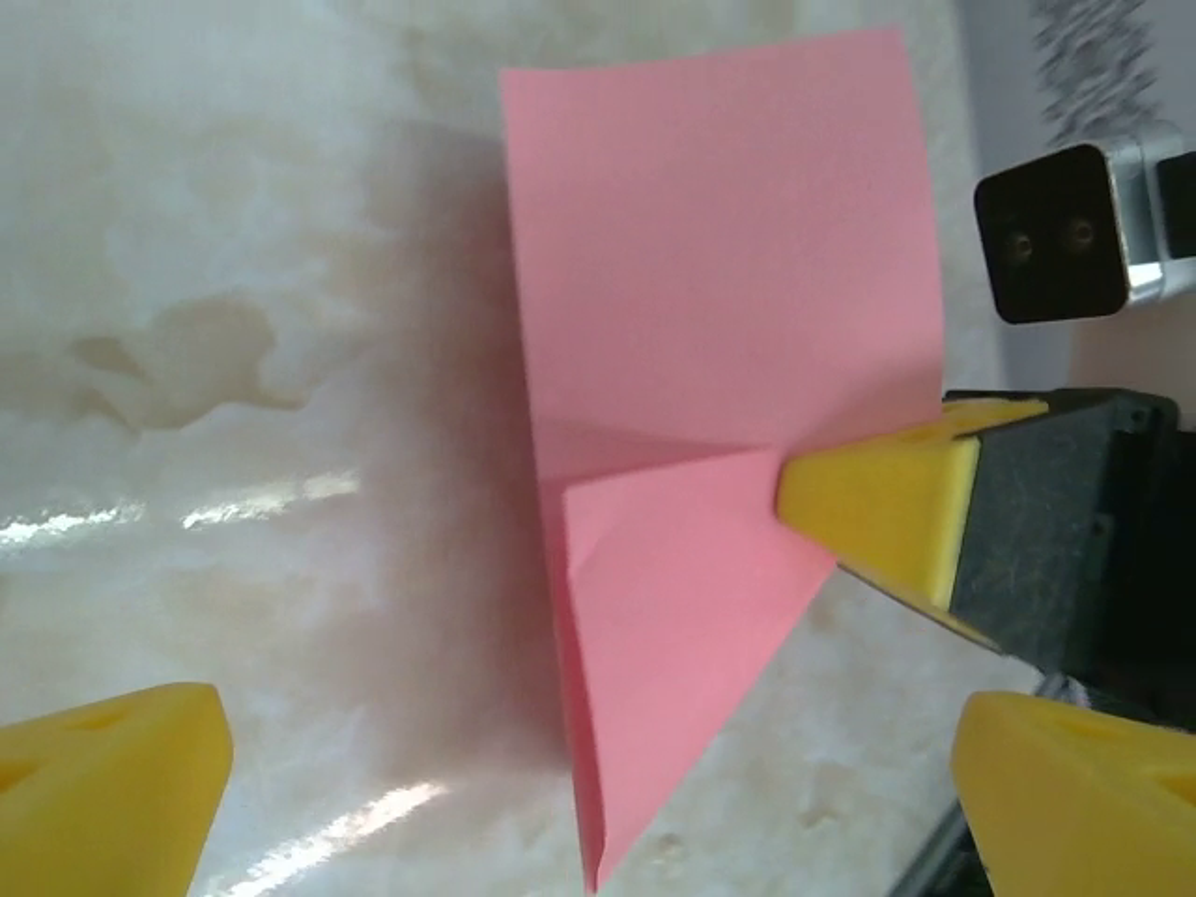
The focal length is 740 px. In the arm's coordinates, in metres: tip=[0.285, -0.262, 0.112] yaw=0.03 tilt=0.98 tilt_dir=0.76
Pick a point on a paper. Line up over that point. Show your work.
Paper: at (724, 213)
Where the gripper would land: (252, 648)
Offset right in the image ~ 0.056 m
Offset up in the image ~ 0.093 m
Image right, in the arm's axes = (cos(yaw), sin(yaw)) = (cos(0.03), sin(0.03)) = (1.000, 0.030)
Image up, in the arm's axes = (-sin(yaw), cos(yaw)) = (-0.030, 1.000)
Move = offset right * image right + offset up * image up = 0.056 * (1.000, 0.030) + 0.093 * (-0.030, 1.000) = (0.053, 0.095) m
Goal = tip + move = (0.285, -0.262) + (0.053, 0.095) = (0.338, -0.167) m
Length of the move = sqrt(0.053**2 + 0.095**2) = 0.109 m
Already lined up (within 0.02 m)? 0.109 >= 0.02, so no
